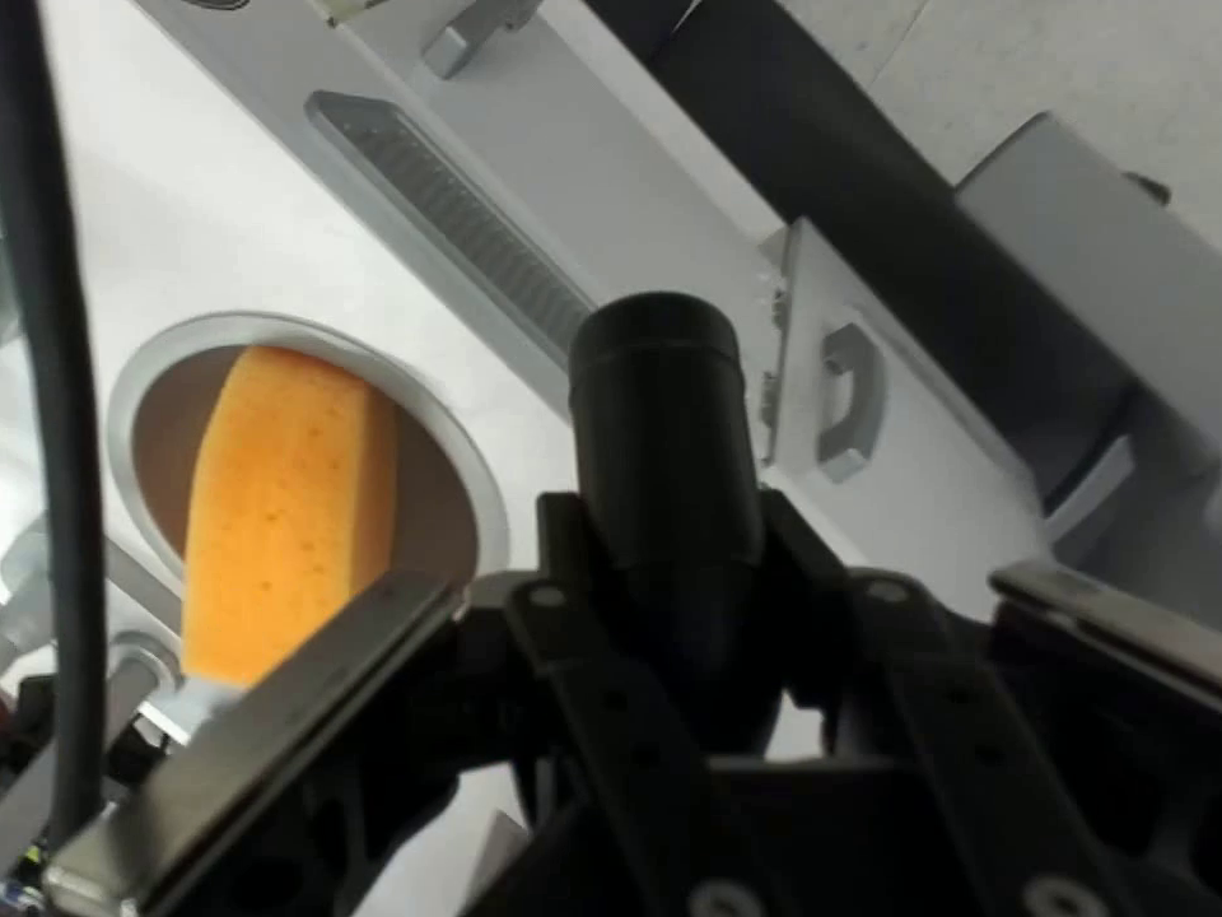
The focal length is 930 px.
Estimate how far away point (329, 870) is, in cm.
8.8
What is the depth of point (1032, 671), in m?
0.11
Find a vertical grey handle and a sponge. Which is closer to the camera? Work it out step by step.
Vertical grey handle: pixel (854, 358), depth ~ 47.2 cm
Sponge: pixel (288, 545), depth ~ 29.8 cm
Comparison: 29.8 < 47.2
Answer: sponge
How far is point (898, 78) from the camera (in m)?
1.02
